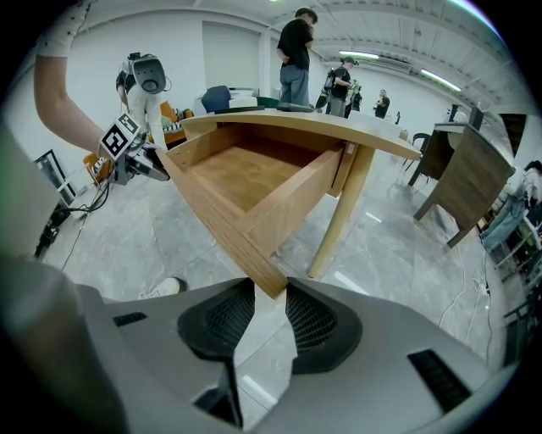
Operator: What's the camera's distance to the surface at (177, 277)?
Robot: 40.5 centimetres
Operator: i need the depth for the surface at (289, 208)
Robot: 13.6 centimetres
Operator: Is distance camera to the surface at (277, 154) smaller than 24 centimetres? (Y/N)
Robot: N
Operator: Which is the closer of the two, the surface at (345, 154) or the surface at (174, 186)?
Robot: the surface at (345, 154)
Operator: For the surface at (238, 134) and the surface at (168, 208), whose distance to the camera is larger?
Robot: the surface at (168, 208)
